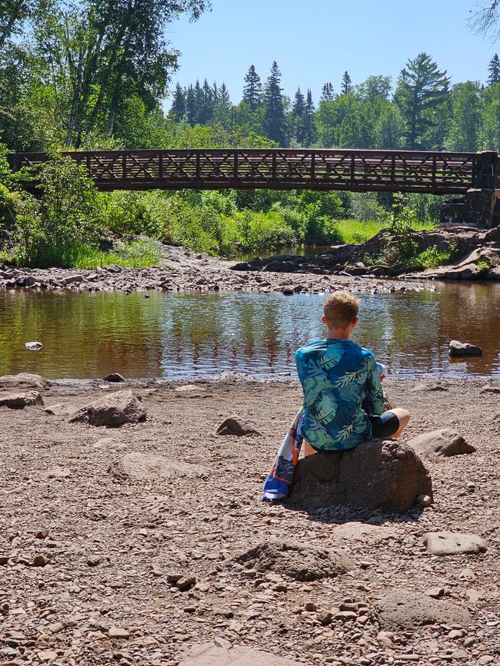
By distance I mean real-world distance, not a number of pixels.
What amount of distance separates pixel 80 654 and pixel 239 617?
0.68 meters

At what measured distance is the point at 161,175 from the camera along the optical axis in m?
35.3

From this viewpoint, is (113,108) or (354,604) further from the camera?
(113,108)

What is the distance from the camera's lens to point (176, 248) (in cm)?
3397

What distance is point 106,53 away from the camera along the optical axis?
4478 cm

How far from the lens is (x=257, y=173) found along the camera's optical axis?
35688 millimetres

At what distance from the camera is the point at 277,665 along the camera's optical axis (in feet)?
9.59

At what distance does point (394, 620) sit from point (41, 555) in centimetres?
182

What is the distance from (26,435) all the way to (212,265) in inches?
968

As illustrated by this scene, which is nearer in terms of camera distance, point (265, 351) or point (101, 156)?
point (265, 351)

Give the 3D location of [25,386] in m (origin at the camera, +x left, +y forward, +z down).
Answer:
(2.68, 9.35, 0.63)

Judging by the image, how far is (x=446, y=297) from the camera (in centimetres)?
2200

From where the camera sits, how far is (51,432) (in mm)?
6879

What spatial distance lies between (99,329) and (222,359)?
3.47 m

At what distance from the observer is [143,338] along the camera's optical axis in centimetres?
1412

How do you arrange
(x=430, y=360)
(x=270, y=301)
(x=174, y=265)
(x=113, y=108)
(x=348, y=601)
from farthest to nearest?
1. (x=113, y=108)
2. (x=174, y=265)
3. (x=270, y=301)
4. (x=430, y=360)
5. (x=348, y=601)

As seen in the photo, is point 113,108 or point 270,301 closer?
point 270,301

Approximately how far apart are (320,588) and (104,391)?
6.49m

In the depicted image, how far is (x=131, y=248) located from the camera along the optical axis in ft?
98.3

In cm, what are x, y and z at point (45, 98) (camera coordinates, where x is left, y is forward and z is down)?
(1278, 4919, -1468)

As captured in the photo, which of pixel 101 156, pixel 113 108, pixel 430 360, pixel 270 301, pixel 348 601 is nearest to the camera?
pixel 348 601

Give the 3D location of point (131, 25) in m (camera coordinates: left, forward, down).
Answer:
(6.62, 43.81, -17.15)

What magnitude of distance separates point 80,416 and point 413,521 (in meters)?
3.82
